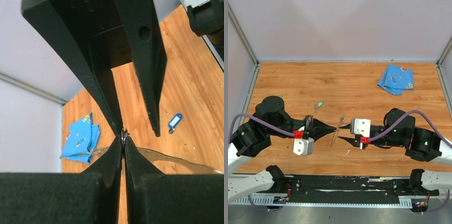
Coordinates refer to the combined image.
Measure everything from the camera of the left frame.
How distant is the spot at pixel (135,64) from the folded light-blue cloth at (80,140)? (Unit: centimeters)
68.5 centimeters
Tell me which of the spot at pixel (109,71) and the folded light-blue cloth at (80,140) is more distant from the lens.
The folded light-blue cloth at (80,140)
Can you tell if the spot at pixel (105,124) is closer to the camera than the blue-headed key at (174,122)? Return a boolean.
False
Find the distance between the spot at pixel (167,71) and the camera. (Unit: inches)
24.2 inches
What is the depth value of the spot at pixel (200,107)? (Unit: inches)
19.4 inches
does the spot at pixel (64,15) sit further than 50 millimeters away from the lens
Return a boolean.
True
